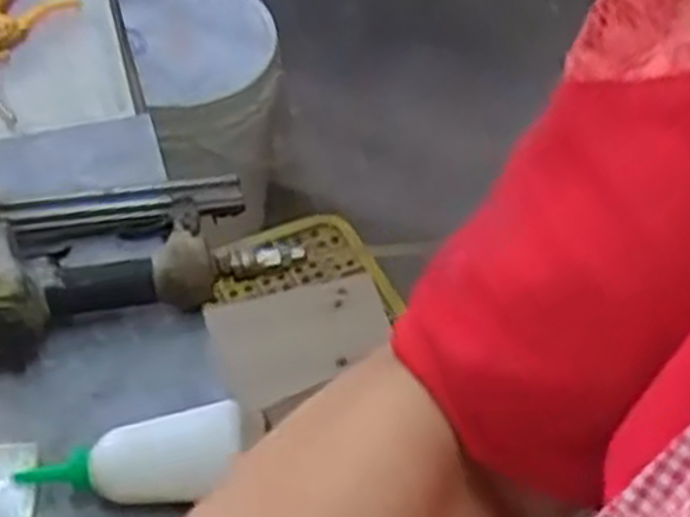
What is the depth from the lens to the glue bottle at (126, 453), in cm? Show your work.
Edges: (13, 479), (240, 421)
Real size parallel to the image plane ≈ 15.3 cm
Size in pixels = √((240 − 13)² + (479 − 421)²) = 234 px
Focal length ≈ 1010 px
Distance from the camera = focal length × real size / size in pixels = 1010 × 15.3 / 234 = 66.0 cm
